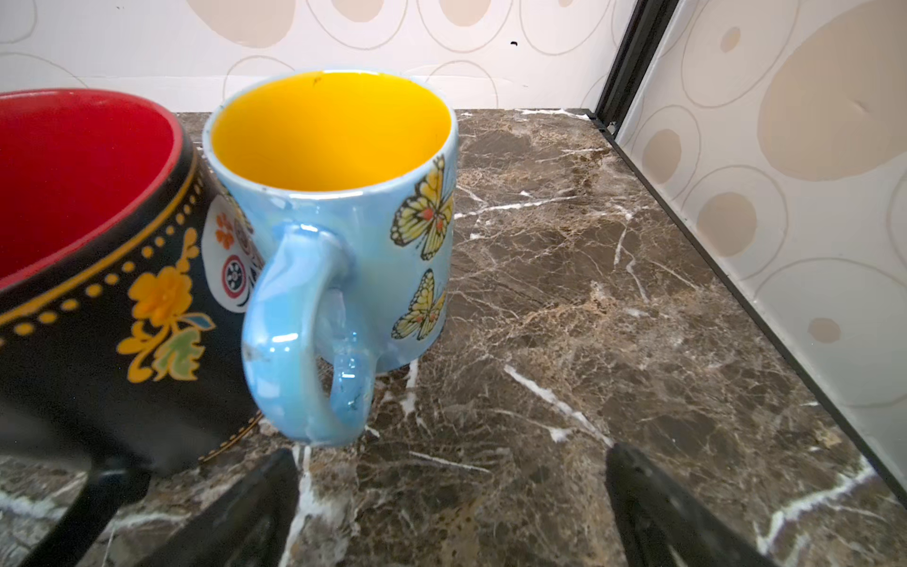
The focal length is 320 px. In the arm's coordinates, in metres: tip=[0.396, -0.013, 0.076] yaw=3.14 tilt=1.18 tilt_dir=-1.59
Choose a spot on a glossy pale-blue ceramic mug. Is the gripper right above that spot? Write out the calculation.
Glossy pale-blue ceramic mug: at (363, 235)
Going straight down, the gripper lands at: (442, 499)
Error right in the image ≈ -0.025 m
Error up in the image ≈ 0.040 m
Image right, in the arm's axes = (cos(yaw), sin(yaw)) = (cos(3.14), sin(3.14)) = (-1.000, 0.002)
Image up, in the arm's axes = (-sin(yaw), cos(yaw)) = (-0.002, -1.000)
Move = error right × image right + error up × image up = -0.025 × (-1.000, 0.002) + 0.040 × (-0.002, -1.000) = (0.025, -0.040) m
Goal = tip + move = (0.396, -0.013) + (0.025, -0.040) = (0.421, -0.053) m
Length of the move = √(0.025² + (-0.040)²) = 0.047 m
Lined up (within 0.02 m)? 0.047 ≥ 0.02, so no
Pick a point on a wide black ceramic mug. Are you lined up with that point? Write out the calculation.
Wide black ceramic mug: at (123, 294)
Going straight down, the gripper lands at: (442, 499)
Error right in the image ≈ -0.088 m
Error up in the image ≈ 0.029 m
Image right, in the arm's axes = (cos(yaw), sin(yaw)) = (cos(3.14), sin(3.14)) = (-1.000, 0.002)
Image up, in the arm's axes = (-sin(yaw), cos(yaw)) = (-0.002, -1.000)
Move = error right × image right + error up × image up = -0.088 × (-1.000, 0.002) + 0.029 × (-0.002, -1.000) = (0.088, -0.029) m
Goal = tip + move = (0.396, -0.013) + (0.088, -0.029) = (0.484, -0.042) m
Length of the move = √(0.088² + (-0.029)²) = 0.093 m
Lined up (within 0.02 m)? 0.093 ≥ 0.02, so no
